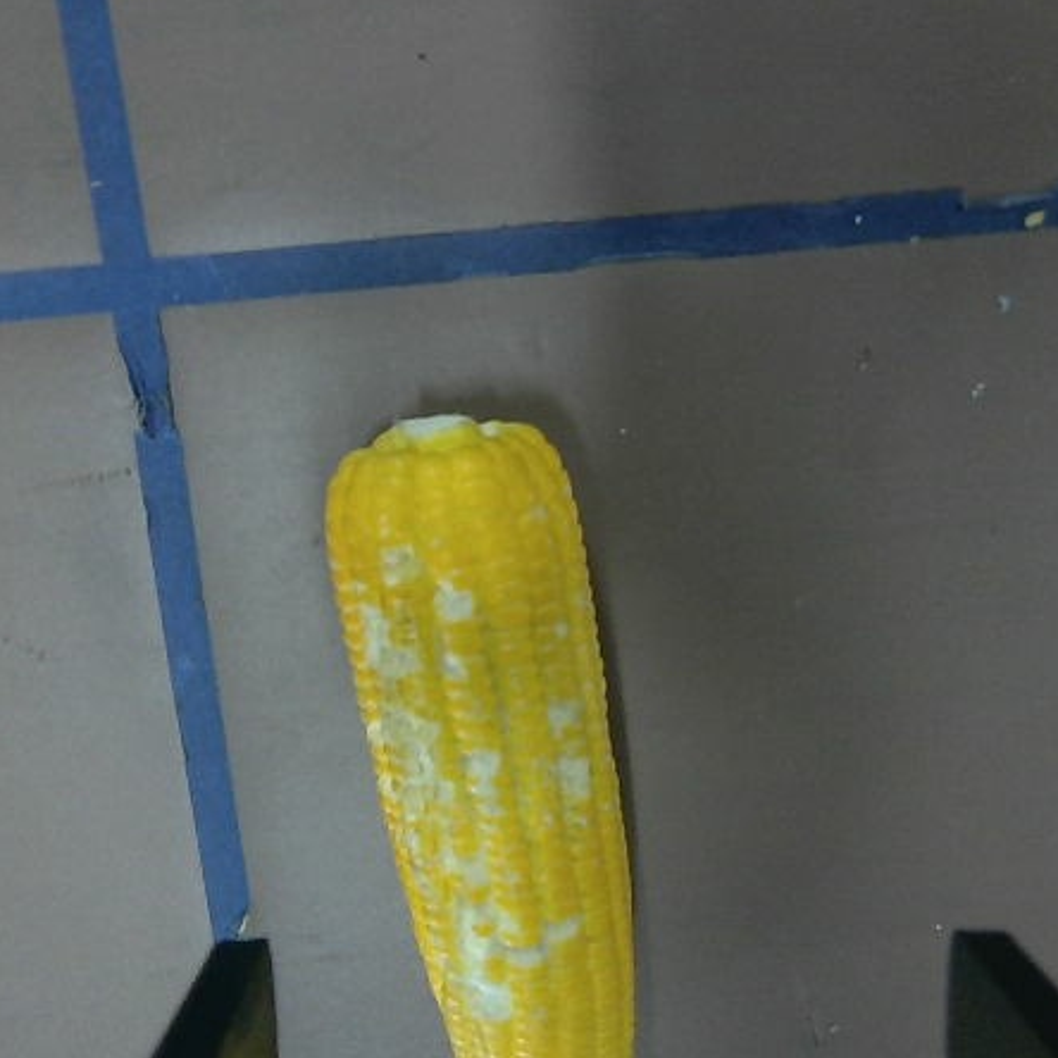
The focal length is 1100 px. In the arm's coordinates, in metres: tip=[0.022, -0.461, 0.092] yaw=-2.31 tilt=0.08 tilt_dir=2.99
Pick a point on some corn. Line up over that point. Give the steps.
Corn: at (458, 573)
Going straight down, the gripper lands at: (573, 832)
Error right in the picture ≈ -0.019 m
Error up in the picture ≈ 0.050 m
Picture right, in the arm's axes = (cos(yaw), sin(yaw)) = (cos(-2.31), sin(-2.31)) = (-0.674, -0.739)
Picture up, in the arm's axes = (-sin(yaw), cos(yaw)) = (0.739, -0.674)
Move = error right * picture right + error up * picture up = -0.019 * (-0.674, -0.739) + 0.050 * (0.739, -0.674) = (0.050, -0.020) m
New position = tip + move = (0.022, -0.461) + (0.050, -0.020) = (0.072, -0.481) m
Distance to move = sqrt(0.050^2 + (-0.020)^2) = 0.054 m
Lined up already (within 0.02 m)? 0.054 >= 0.02, so no
